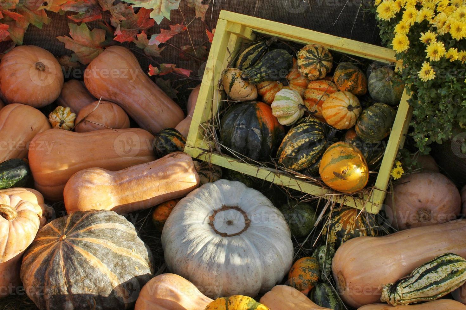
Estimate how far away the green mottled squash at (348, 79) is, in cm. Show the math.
Endpoints: (333, 79), (366, 79)
Real span ≈ 23.9 cm
Span in the image = 366 − 333 = 33 px
Focal length ≈ 390 px
Distance = focal length × real span ÷ span in the image = 390 × 23.9 ÷ 33 = 282.5 cm
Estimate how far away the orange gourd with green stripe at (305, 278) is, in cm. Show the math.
Endpoints: (314, 257), (296, 289)
Real span ≈ 23.3 cm
Span in the image = √((314 − 296)² + (289 − 257)²) = 37 px
Distance = focal length × real span ÷ span in the image = 390 × 23.3 ÷ 37 = 245.6 cm
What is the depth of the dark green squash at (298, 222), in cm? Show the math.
Endpoints: (289, 201), (306, 235)
Real span ≈ 28.4 cm
Span in the image = √((306 − 289)² + (235 − 201)²) = 38 px
Distance = focal length × real span ÷ span in the image = 390 × 28.4 ÷ 38 = 291.5 cm
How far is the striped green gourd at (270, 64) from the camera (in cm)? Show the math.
Endpoints: (250, 83), (288, 52)
Real span ≈ 37.5 cm
Span in the image = √((288 − 250)² + (83 − 52)²) = 49 px
Distance = focal length × real span ÷ span in the image = 390 × 37.5 ÷ 49 = 298.5 cm
